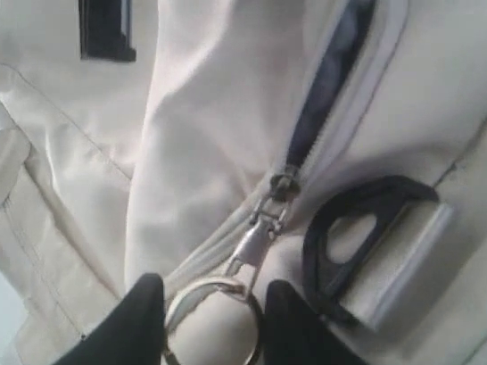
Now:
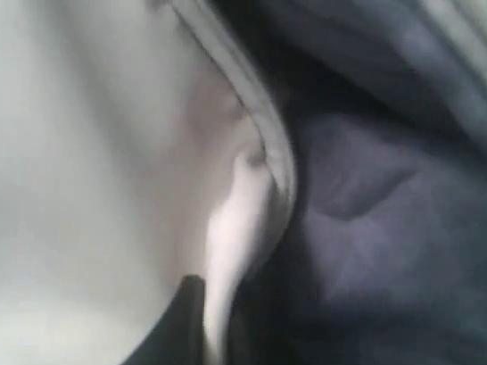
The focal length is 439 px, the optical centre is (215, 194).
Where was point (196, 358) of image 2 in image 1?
on the gripper
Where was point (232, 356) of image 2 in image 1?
on the gripper
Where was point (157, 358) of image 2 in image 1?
on the gripper
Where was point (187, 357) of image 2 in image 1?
on the gripper
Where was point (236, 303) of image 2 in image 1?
on the gripper
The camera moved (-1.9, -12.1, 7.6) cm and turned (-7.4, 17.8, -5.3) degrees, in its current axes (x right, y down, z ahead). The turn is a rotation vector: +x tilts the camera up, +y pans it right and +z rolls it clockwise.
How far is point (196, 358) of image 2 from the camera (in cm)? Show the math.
Same point in image 1: it moves with the camera, so can't triangulate
Estimated depth: about 8.1 cm
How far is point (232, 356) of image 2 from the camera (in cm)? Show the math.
Same point in image 1: it moves with the camera, so can't triangulate
Estimated depth: about 8.1 cm
